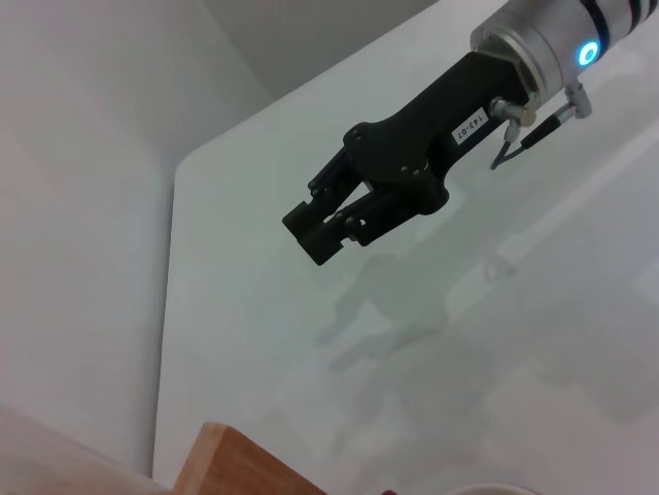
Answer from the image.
### Please compute the straight-line distance between the spot at column 522, row 160 and the spot at column 531, row 390. Use cm. Just the number.
15.7

### how far apart the spot at column 593, row 477 and the spot at column 113, row 240
Use cm. Just the number.
39.8

### Which has the larger distance to the camera, the spot at column 113, row 240 or the spot at column 652, row 100?
spot at column 113, row 240

### Please compute the straight-line distance between the spot at column 509, row 60 and the spot at column 652, row 100. Use cm. Just the number.
13.7

